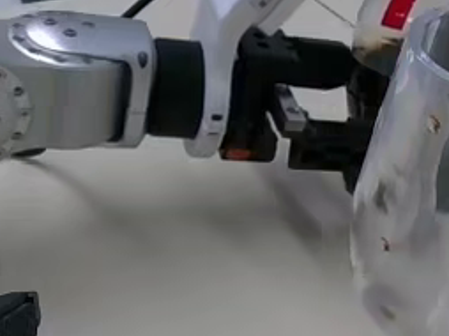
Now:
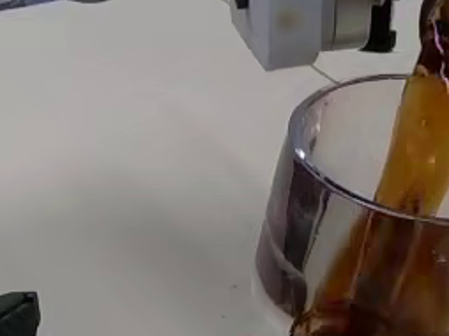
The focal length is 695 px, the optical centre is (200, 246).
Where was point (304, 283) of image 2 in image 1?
moved
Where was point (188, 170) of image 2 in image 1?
hidden
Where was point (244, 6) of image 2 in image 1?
moved
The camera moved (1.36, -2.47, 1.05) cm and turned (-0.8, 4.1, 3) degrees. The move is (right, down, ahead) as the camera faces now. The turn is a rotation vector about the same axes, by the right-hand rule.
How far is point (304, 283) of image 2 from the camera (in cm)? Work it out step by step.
Match in image 1: it moved, so can't triangulate
Depth by eye ~ 15.9 cm
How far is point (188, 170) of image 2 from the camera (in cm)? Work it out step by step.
Match in image 1: hidden, so can't triangulate
Depth by eye ~ 43.9 cm
